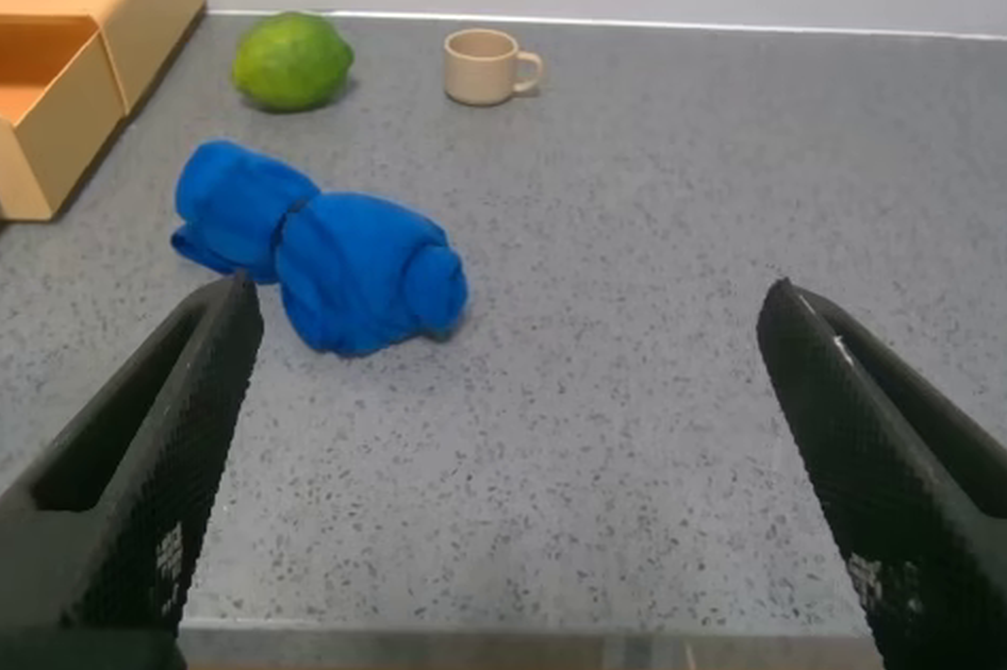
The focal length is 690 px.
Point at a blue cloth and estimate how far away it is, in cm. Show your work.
Location: (360, 258)
Endpoints: (292, 321), (340, 194)
Size in the image = sqrt((340 - 292)**2 + (321 - 194)**2) = 136 px
Physical size ~ 6.7 cm
Depth = focal length * physical size / size in the image = 690 * 6.7 / 136 = 34.0 cm
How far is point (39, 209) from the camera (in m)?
0.393
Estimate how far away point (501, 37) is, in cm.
52.0
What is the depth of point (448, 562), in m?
0.266
